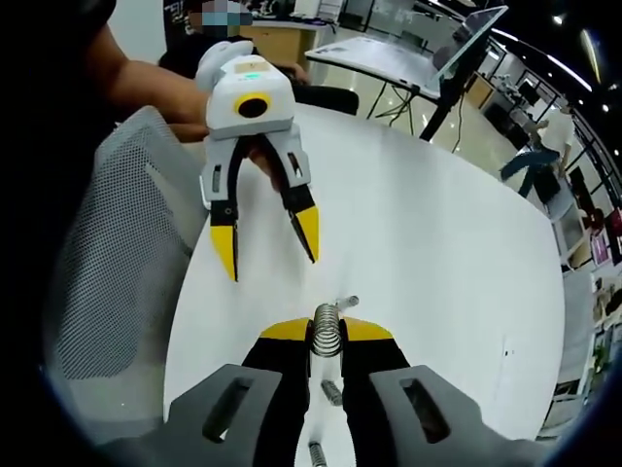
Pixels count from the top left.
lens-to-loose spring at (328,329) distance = 4 inches
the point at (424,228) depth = 13 inches
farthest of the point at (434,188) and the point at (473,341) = the point at (434,188)
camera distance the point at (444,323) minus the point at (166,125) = 3 inches
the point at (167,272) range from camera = 9 inches
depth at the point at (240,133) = 6 inches
